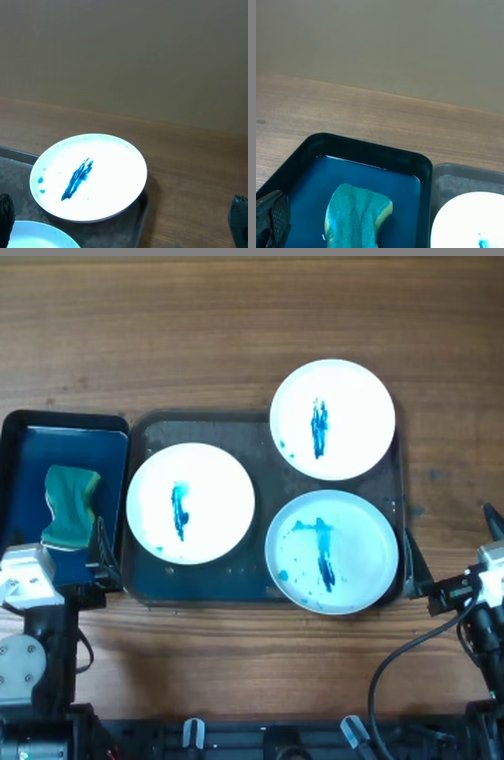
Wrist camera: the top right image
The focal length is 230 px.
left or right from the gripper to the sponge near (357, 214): left
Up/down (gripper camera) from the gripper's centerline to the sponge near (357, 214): down
